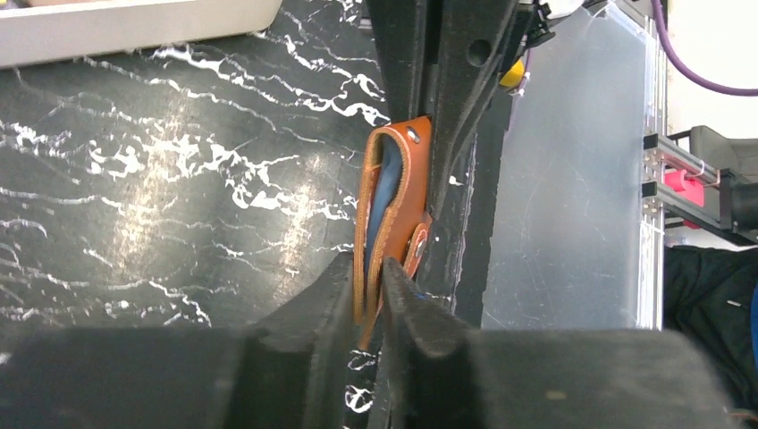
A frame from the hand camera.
sensor-to-white tray located at (48, 33) distance ... 12.5 inches
the white tray located at (48, 33) horizontal side vs hand ... left
